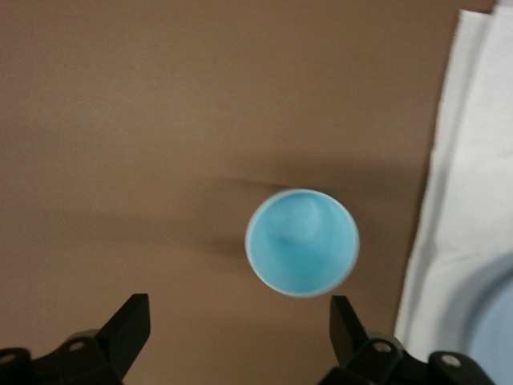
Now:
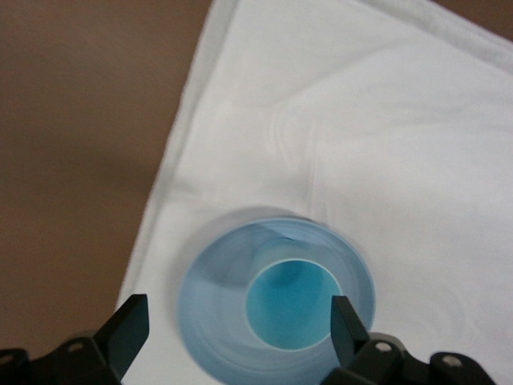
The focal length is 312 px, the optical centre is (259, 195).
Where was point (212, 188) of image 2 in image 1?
[469, 239]
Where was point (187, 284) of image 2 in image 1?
[462, 339]
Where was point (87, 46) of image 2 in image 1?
[335, 138]
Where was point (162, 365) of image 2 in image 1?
out of view
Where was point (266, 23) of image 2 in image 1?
[502, 70]
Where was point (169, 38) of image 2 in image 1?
[409, 110]
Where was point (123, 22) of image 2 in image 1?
[365, 108]
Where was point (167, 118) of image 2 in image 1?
[417, 183]
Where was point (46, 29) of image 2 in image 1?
[297, 133]
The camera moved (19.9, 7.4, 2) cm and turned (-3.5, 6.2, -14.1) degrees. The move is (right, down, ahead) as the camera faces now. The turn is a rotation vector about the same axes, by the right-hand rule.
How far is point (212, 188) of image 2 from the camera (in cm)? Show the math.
In image 1: (469, 239)
Lens distortion: small
Without the rotation = (469, 239) rotated by (3.5, -6.2, 14.1) degrees = (408, 260)
Shift in x = 408 − 212 = 196 px
Pixels from centre = 408 − 259 = 149 px
Depth = (focal length × move right − pixels from centre × move ahead) / shift = (312 × 19.9 − 149 × 2) / 196 = (6208.8 − 298) / 196 = 5910.8 / 196 = 30.2 cm
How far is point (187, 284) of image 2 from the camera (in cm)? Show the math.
In image 1: (462, 339)
Lens distortion: small
Without the rotation = (462, 339) rotated by (3.5, -6.2, 14.1) degrees = (378, 347)
Shift in x = 378 − 187 = 191 px
Pixels from centre = 378 − 259 = 119 px
Depth = (focal length × move right − pixels from centre × move ahead) / shift = (312 × 19.9 − 119 × 2) / 191 = (6208.8 − 238) / 191 = 5970.8 / 191 = 31.3 cm
